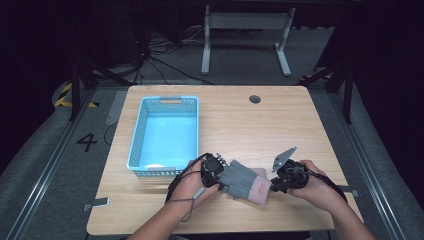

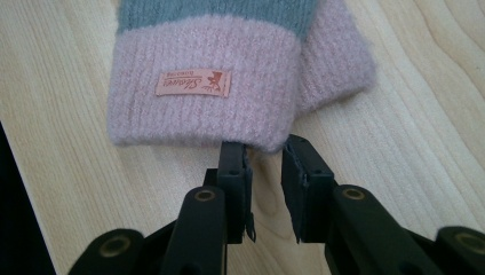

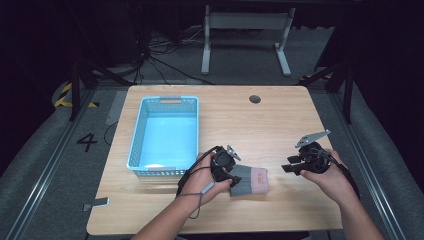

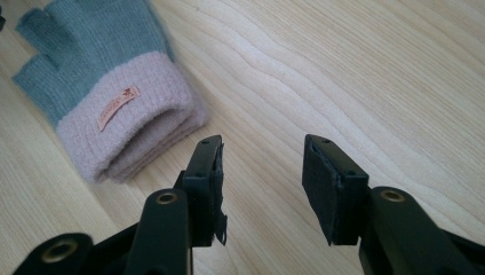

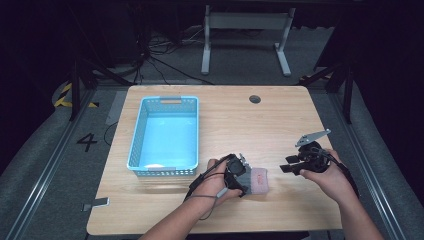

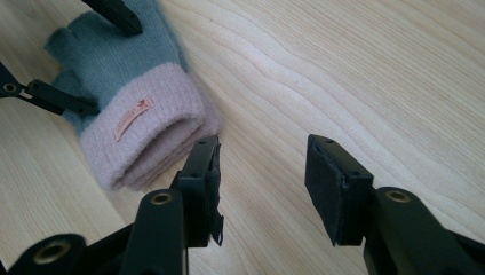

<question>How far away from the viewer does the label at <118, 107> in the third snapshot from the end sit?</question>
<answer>14 centimetres</answer>
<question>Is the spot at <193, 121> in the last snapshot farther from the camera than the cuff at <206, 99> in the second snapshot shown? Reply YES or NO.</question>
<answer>YES</answer>
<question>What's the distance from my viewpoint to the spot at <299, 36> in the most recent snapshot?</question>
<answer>19 centimetres</answer>
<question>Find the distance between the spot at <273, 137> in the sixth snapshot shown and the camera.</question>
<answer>17 centimetres</answer>
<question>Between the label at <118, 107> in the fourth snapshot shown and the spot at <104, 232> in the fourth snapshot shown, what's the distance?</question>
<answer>8 centimetres</answer>
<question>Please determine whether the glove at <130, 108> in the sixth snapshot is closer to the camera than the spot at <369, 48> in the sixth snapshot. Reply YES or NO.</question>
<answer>YES</answer>
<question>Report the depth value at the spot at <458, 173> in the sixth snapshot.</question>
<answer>16 centimetres</answer>
